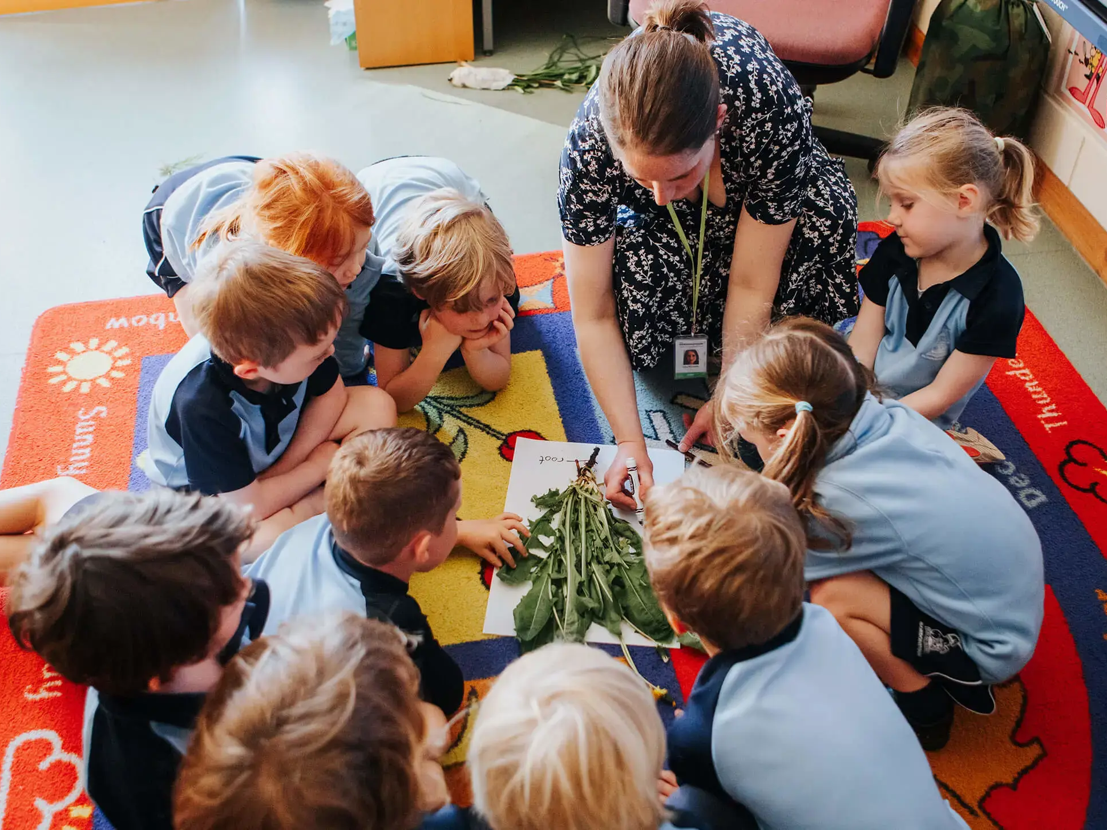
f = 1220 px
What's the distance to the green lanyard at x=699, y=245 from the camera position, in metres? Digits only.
2.48

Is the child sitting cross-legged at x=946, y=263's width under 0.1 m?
nope

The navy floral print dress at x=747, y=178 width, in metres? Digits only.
0.49

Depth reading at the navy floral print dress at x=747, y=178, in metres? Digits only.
2.37

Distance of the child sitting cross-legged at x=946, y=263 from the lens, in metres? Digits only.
2.37

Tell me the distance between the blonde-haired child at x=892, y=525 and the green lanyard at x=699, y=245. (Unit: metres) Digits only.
0.82

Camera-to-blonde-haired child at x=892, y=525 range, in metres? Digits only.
1.88

